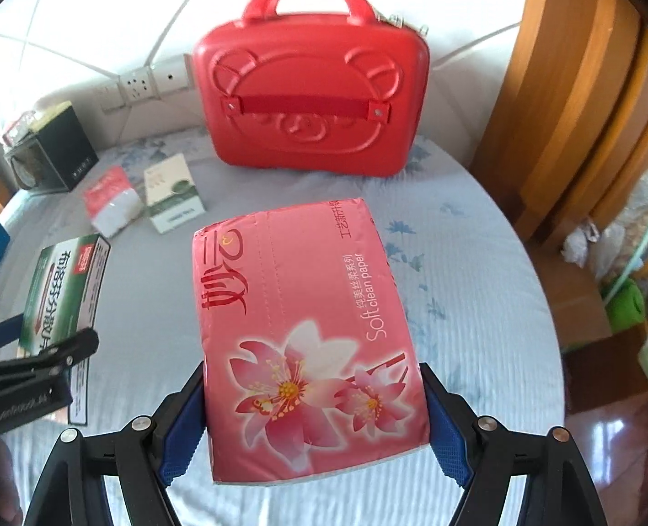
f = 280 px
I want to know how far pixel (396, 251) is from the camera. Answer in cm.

33.4 cm.

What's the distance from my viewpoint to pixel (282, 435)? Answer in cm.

8.4 cm.

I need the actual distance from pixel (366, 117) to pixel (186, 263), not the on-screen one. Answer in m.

0.282 m.

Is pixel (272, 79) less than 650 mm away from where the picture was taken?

Yes.

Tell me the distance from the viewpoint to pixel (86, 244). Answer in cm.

15.7 cm.

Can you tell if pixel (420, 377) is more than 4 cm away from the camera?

Yes.

